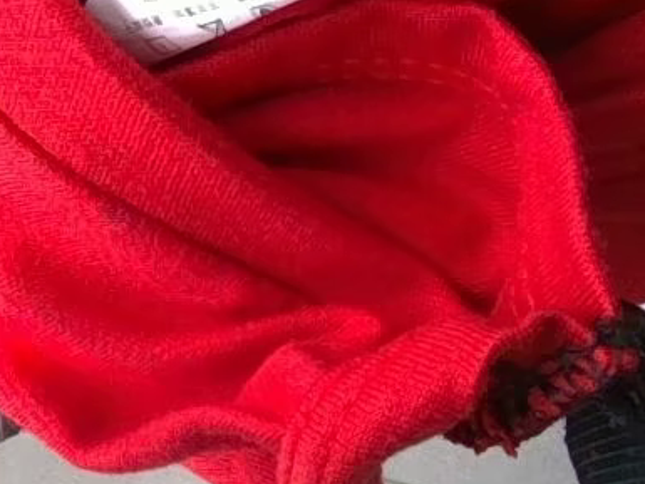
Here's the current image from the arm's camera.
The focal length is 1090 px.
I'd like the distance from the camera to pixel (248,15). The distance from the camera to pixel (248,15) comes out to 10.9 centimeters.
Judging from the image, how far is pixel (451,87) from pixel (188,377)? The real-world distance between pixel (451,87) and pixel (188,377) is approximately 4.0 centimeters.
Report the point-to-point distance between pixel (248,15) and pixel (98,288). Pixel (248,15) and pixel (98,288) sit about 3.4 centimeters from each other.
